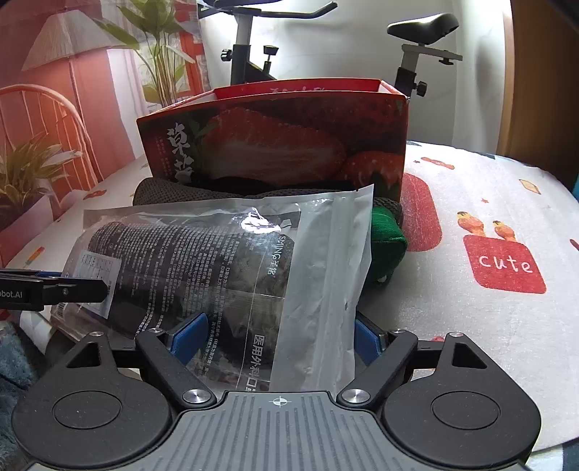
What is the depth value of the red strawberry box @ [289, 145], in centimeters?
That's 26.2 centimeters.
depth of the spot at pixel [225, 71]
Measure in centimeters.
Its depth is about 103.5 centimeters.
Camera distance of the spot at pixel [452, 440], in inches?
The spot at pixel [452, 440] sits about 1.4 inches away.
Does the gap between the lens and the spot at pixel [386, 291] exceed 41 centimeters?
no
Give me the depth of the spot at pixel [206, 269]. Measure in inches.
5.5 inches, roughly.
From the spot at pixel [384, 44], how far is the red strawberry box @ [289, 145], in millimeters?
Somewhere around 1046 millimeters.
